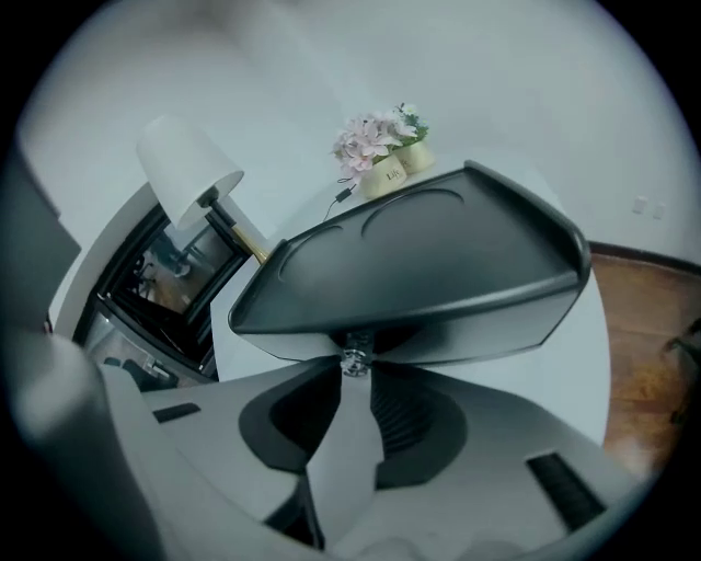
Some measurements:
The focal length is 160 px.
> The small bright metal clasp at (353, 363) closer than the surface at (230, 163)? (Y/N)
Y
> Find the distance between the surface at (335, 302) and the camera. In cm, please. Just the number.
10
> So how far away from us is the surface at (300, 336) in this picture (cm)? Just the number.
11
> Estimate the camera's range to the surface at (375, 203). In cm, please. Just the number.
15
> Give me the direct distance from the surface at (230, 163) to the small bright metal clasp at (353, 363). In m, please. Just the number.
0.33
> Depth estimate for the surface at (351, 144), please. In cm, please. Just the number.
28
